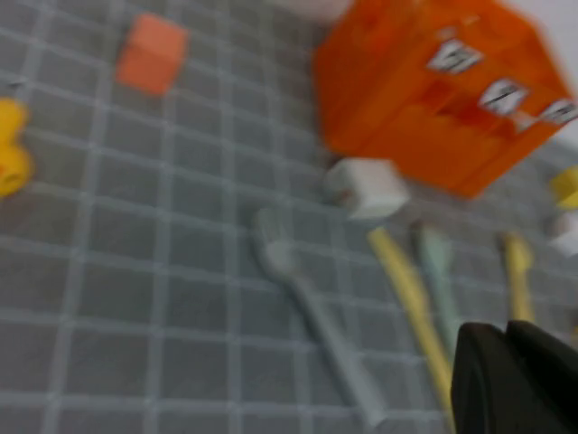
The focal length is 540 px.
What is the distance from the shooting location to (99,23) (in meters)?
0.423

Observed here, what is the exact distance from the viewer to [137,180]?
0.359m

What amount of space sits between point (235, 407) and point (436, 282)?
0.235 meters

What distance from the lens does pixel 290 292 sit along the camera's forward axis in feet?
1.239

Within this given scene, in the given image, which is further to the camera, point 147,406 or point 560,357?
point 147,406

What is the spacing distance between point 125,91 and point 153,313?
17.4cm

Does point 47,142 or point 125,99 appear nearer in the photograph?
point 47,142

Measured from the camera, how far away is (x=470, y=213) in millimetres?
568

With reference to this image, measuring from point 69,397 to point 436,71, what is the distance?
0.339 meters

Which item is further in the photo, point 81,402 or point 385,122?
point 385,122

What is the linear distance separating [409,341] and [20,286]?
0.894ft

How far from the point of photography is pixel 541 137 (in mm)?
503

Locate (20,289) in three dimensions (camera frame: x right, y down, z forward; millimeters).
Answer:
(-136, 33, 281)

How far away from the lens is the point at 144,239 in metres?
0.337

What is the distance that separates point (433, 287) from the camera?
0.469 metres

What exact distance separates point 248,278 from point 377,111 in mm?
190

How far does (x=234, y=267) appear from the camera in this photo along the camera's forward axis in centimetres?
36.3

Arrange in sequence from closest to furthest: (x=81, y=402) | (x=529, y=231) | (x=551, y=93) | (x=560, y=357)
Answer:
(x=560, y=357)
(x=81, y=402)
(x=551, y=93)
(x=529, y=231)

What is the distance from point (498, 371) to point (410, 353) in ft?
1.103

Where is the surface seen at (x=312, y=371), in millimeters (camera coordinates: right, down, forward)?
(16, 94, 352)

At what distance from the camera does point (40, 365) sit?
0.873 feet

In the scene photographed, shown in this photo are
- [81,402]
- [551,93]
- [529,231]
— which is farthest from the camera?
[529,231]

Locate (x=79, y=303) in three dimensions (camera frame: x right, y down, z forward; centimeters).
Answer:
(-11.0, 4.1, 29.4)
